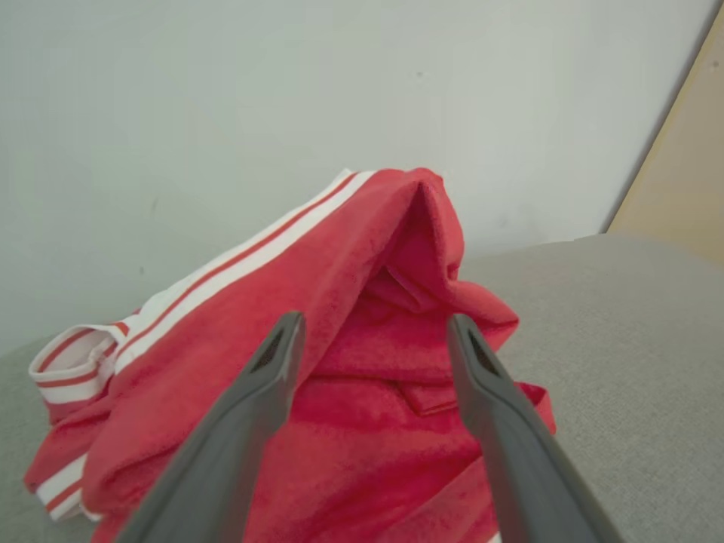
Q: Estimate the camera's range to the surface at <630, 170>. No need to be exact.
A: about 36 inches
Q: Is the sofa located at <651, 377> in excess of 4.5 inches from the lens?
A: yes
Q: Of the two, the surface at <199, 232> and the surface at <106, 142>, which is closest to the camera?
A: the surface at <106, 142>
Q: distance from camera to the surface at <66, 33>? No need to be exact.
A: about 15 inches
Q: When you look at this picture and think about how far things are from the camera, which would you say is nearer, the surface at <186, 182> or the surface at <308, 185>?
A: the surface at <186, 182>
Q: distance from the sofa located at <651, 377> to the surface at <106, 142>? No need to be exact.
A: about 23 inches
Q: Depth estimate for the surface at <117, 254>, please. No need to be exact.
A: about 19 inches
